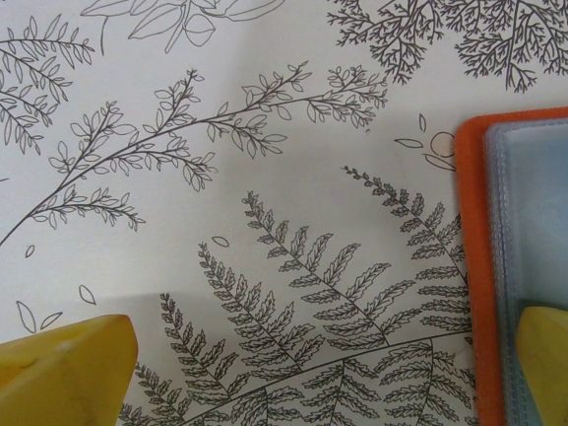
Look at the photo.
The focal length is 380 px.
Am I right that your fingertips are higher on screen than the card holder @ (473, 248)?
no
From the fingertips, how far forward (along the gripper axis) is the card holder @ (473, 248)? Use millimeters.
15 millimeters
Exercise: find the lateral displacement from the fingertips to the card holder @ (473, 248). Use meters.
0.04 meters to the right
